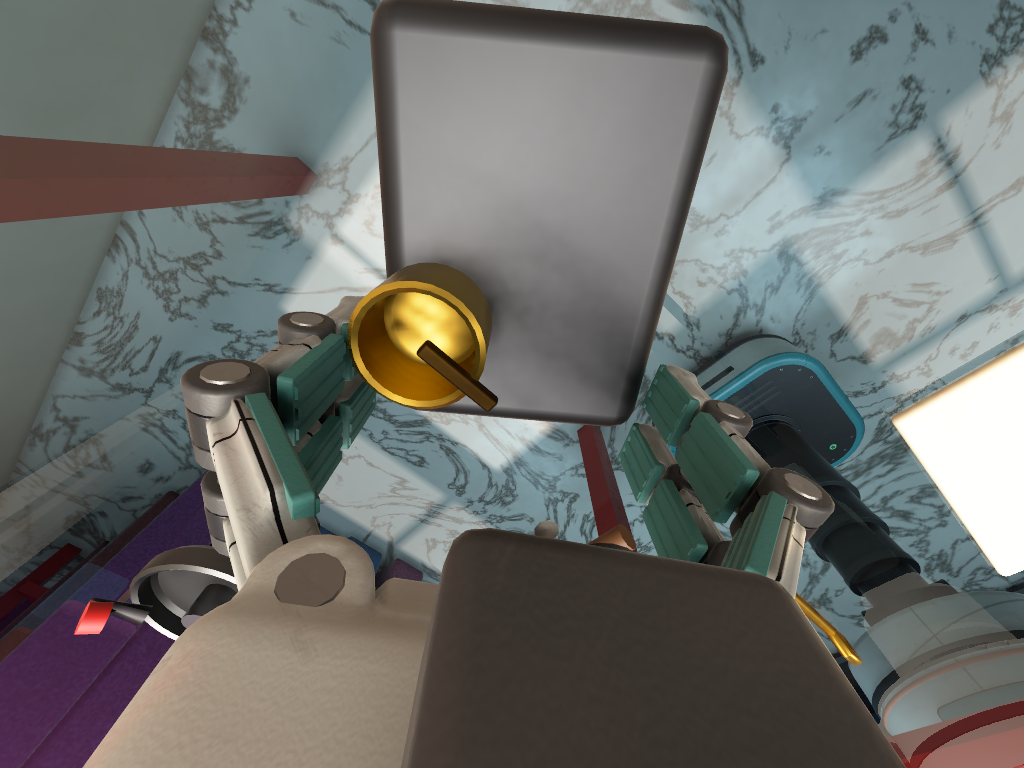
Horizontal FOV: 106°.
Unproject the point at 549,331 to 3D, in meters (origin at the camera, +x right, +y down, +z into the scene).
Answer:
(0.013, -0.019, 0.138)

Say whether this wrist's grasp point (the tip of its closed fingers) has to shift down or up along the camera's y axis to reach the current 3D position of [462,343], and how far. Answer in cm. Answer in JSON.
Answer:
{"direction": "up", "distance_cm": 1.9}

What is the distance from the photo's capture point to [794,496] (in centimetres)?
9.0

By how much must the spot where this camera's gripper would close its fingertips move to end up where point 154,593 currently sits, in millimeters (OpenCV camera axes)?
(-242, 137, 114)

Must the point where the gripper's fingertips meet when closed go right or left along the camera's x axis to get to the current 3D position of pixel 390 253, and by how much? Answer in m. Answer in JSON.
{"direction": "left", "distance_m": 0.041}

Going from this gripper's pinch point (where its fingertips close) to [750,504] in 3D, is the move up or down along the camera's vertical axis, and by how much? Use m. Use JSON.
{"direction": "down", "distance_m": 0.026}

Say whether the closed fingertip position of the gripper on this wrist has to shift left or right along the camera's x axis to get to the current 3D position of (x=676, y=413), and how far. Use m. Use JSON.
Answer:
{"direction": "right", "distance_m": 0.056}

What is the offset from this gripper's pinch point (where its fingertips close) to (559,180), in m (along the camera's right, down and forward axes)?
(0.014, -0.065, -0.034)

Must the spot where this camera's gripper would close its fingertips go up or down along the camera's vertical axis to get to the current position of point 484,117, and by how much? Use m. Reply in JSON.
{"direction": "up", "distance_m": 0.079}

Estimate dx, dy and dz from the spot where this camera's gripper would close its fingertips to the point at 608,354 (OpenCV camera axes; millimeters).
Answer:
(35, -15, -8)

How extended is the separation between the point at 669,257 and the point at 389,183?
0.09 metres

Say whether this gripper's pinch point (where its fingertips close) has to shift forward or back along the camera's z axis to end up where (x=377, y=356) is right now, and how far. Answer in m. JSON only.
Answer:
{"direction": "back", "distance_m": 0.026}

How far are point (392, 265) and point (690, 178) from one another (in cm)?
9.6

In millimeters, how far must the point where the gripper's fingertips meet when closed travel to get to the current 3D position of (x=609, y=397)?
37

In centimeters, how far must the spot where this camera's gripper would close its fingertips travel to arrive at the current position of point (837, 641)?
32.1

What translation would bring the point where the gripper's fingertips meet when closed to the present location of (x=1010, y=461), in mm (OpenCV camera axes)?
(264, 36, 56)

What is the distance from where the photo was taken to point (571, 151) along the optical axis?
0.11 m

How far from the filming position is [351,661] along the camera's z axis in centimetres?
4.0

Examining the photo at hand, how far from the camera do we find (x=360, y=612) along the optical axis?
4.6 centimetres

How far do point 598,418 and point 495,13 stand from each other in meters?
0.13
